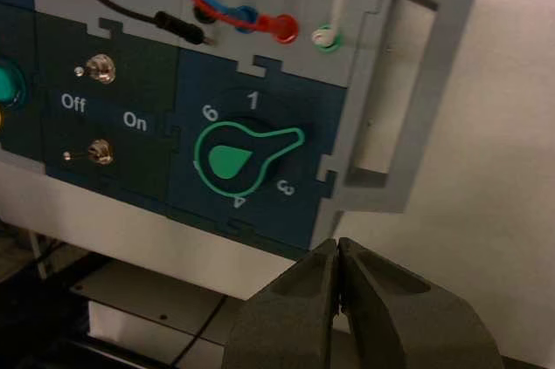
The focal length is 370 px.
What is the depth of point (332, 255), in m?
0.119
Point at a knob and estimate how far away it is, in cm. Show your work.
Position in the image: (232, 161)
Endpoints: (244, 196), (251, 129)
Size in pixels = sqrt((251 - 244)^2 + (196 - 129)^2) = 67 px
Real size ≈ 3.7 cm
Depth = focal length * real size / size in pixels = 370 * 3.7 / 67 = 20.4 cm
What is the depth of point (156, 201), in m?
0.245
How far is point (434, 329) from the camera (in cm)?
7.3
